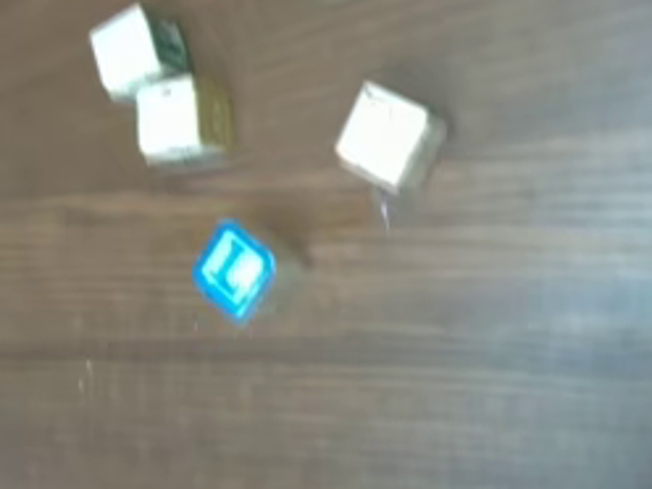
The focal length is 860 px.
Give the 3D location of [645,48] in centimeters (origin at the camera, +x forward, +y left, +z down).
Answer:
(31.2, -12.0, -7.4)

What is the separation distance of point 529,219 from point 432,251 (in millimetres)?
42

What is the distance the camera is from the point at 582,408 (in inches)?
12.52

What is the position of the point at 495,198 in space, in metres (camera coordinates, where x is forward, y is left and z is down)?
(0.337, -0.068, -0.019)

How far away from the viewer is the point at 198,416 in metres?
0.397

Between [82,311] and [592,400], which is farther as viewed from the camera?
[82,311]

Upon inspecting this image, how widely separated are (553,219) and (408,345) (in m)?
0.078

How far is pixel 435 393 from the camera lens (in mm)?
345

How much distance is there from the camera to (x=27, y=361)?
446mm

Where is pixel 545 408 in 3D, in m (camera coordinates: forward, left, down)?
(0.324, -0.083, 0.062)

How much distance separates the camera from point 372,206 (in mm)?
361

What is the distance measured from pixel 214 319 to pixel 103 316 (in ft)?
0.214

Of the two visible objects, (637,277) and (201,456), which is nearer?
(637,277)

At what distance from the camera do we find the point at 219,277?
0.357m

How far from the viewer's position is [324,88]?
0.375 meters

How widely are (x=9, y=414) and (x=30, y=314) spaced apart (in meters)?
0.053

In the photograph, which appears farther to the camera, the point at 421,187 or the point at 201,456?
the point at 201,456

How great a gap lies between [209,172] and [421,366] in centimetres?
13.6

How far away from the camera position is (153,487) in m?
0.406

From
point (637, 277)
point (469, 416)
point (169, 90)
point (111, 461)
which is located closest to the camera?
point (637, 277)

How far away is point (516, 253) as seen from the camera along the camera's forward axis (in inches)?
13.07

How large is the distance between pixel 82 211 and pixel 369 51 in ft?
0.562

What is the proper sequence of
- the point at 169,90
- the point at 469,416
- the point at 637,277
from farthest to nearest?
1. the point at 169,90
2. the point at 469,416
3. the point at 637,277
